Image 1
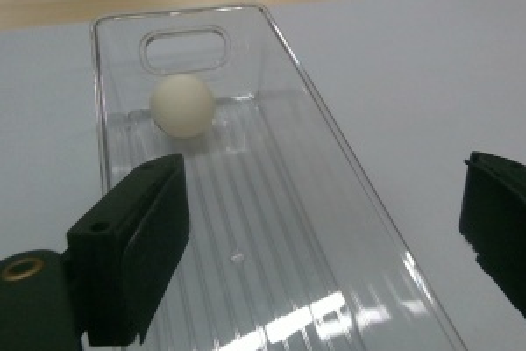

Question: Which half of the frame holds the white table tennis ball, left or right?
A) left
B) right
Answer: A

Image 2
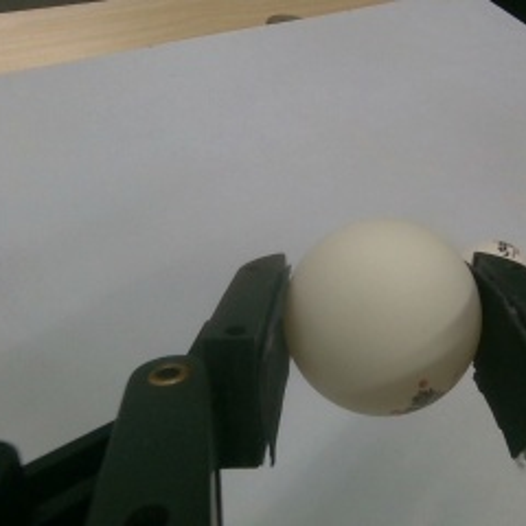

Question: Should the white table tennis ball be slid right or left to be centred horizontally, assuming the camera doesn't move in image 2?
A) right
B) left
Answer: B

